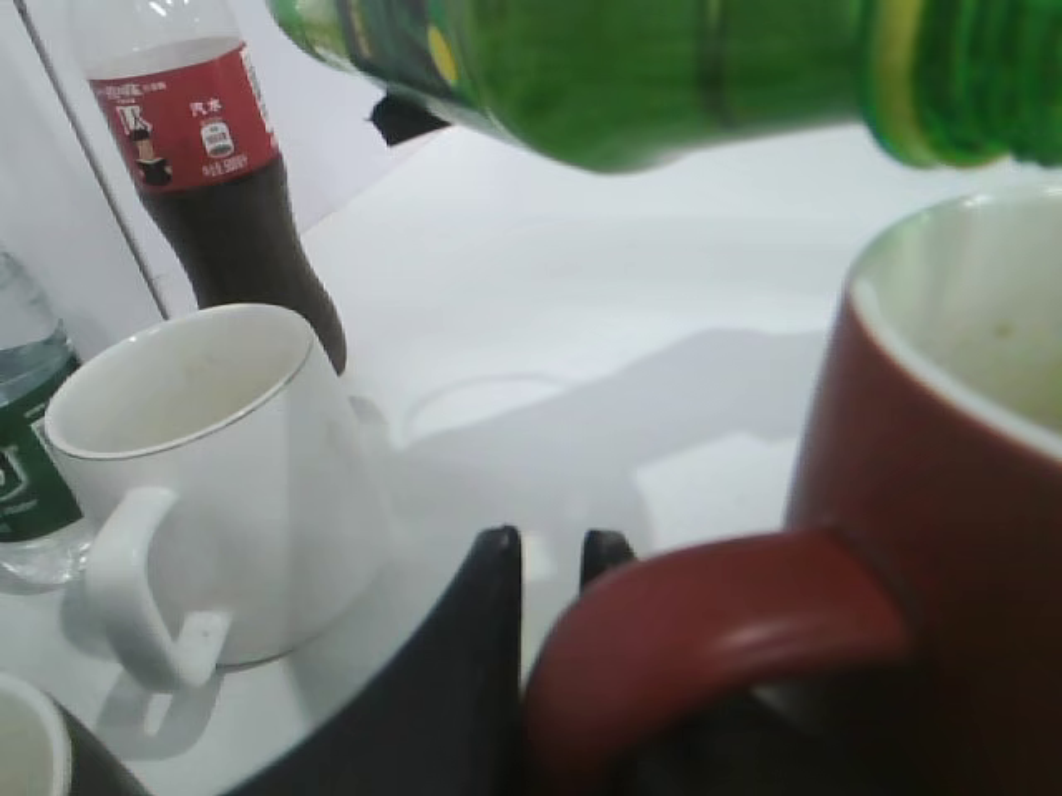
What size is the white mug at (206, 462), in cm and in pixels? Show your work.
Actual span ~ 11.3 cm
Endpoints: (163, 323), (268, 657)
Span in pixels = sqrt((268 - 163)**2 + (657 - 323)**2) = 350 px
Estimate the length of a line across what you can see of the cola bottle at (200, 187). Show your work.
Actual span ~ 5.4 cm
Endpoints: (145, 206), (282, 159)
Span in pixels = sqrt((282 - 145)**2 + (206 - 159)**2) = 145 px
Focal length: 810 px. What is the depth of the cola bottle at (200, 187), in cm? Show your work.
Depth = focal length * actual span / span in pixels = 810 * 5.4 / 145 = 30.2 cm
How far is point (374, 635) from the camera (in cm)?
25.8
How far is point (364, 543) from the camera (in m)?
0.262
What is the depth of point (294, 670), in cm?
25.2
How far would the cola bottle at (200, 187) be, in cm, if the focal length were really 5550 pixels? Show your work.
Depth = focal length * actual span / span in pixels = 5550 * 5.4 / 145 = 206.7 cm
